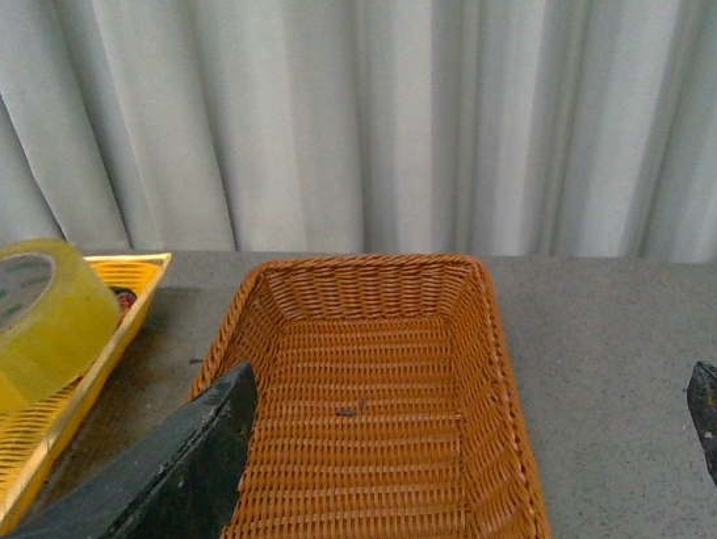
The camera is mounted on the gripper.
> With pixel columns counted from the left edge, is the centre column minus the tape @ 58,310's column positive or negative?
Positive.
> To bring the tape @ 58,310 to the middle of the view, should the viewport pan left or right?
Left.
